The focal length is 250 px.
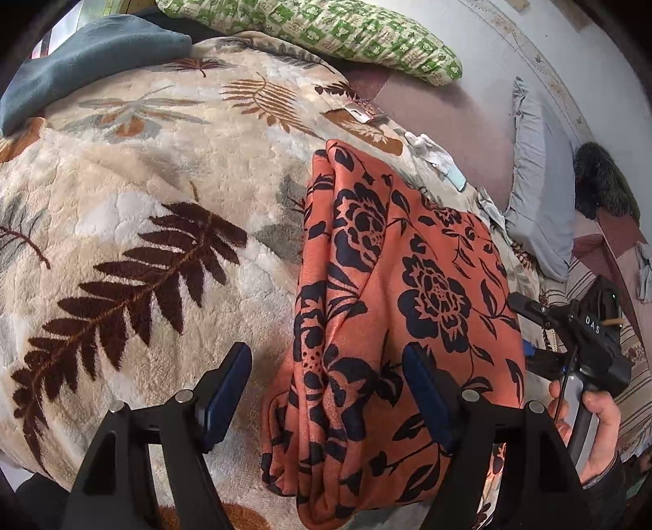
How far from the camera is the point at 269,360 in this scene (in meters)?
0.134

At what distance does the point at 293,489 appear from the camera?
0.084 meters

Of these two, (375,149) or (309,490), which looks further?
(375,149)

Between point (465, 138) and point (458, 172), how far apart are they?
0.111 meters

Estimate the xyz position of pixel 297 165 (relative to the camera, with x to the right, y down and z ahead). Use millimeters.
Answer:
(-28, -115, 230)

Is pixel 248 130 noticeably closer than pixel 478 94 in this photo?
Yes

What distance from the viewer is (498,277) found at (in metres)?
0.202

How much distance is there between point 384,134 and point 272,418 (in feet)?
1.587

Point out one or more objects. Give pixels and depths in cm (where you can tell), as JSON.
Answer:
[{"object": "leaf-print blanket", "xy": [134, 211], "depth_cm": 11.6}, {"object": "green pillow", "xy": [326, 28]}]

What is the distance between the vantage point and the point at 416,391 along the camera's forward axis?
9.0 centimetres

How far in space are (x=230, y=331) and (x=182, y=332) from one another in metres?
0.027

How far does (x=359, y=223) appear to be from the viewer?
137mm

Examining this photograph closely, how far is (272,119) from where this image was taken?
249 millimetres

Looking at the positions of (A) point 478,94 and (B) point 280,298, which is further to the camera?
(A) point 478,94

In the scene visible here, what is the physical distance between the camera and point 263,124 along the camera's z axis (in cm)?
23.5

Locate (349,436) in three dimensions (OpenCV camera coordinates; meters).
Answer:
(0.010, 0.063, 0.087)

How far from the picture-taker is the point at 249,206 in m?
0.178
